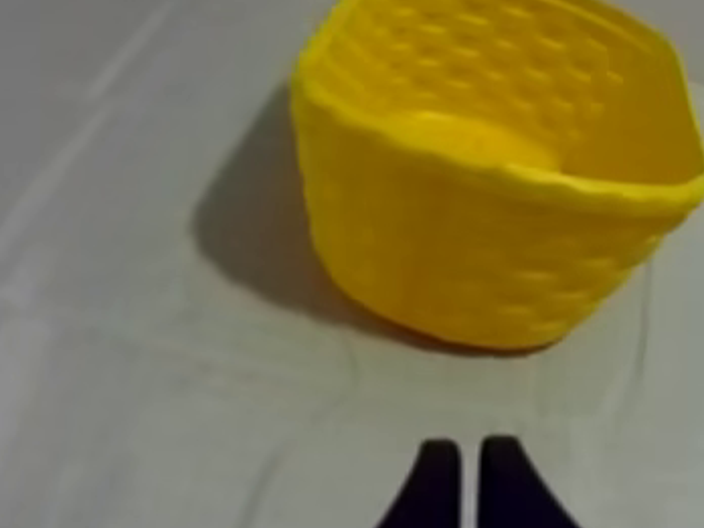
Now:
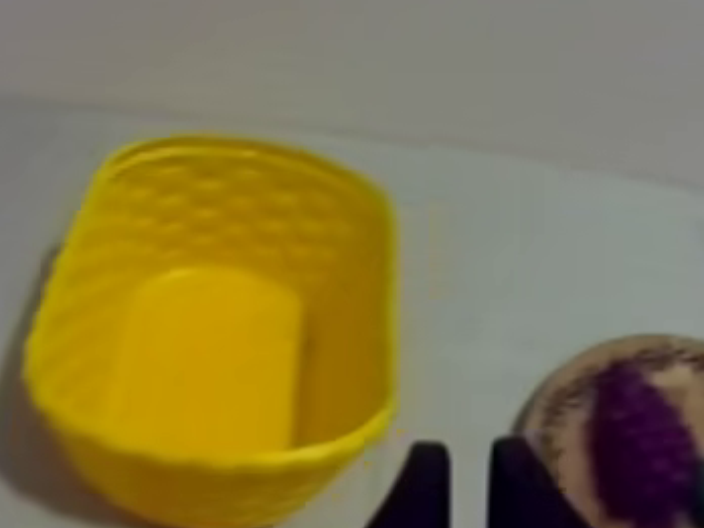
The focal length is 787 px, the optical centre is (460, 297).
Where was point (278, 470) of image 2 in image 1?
[591, 205]
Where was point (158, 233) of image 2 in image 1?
[415, 65]
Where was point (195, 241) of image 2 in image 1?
[451, 84]
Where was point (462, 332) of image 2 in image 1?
out of view
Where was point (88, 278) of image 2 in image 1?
[346, 67]
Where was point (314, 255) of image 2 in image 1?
[578, 111]
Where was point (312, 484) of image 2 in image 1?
[612, 254]
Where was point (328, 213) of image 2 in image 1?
[600, 62]
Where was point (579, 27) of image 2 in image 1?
out of view
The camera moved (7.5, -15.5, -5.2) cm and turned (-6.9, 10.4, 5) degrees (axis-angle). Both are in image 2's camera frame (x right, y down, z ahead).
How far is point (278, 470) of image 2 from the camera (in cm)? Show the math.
Match in image 1: (591, 205)
Lens distortion: too large to triangulate
Depth by eye ≈ 34.9 cm
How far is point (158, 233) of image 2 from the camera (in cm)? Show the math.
Match in image 1: (415, 65)
Lens distortion: too large to triangulate
Depth by eye ≈ 50.4 cm
